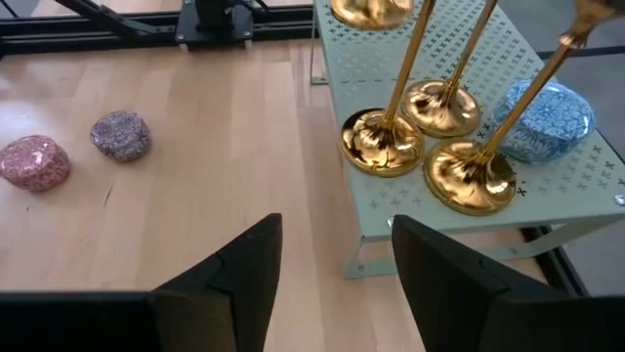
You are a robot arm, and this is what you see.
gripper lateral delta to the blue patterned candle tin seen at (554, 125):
right by 0.163 meters
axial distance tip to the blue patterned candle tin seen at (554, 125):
0.127 meters
